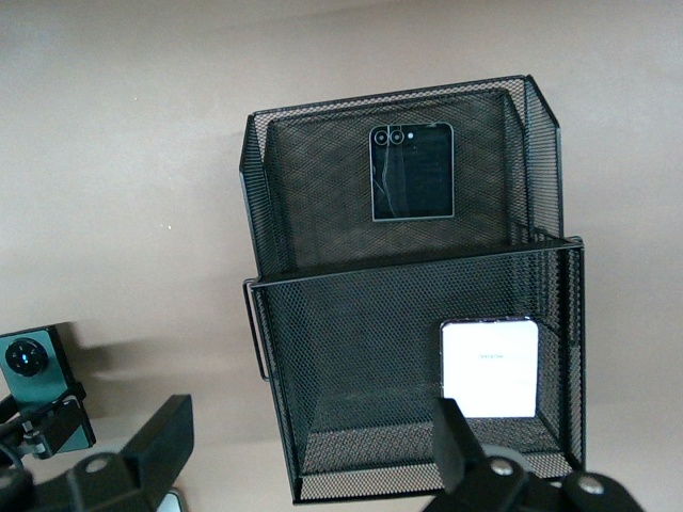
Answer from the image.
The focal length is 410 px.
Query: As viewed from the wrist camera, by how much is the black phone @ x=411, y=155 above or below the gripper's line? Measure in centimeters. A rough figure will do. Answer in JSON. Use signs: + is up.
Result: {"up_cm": 12}
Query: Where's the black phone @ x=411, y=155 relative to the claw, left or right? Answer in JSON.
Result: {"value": "right"}
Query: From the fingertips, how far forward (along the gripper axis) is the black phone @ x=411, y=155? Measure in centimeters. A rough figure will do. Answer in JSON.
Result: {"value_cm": 21}
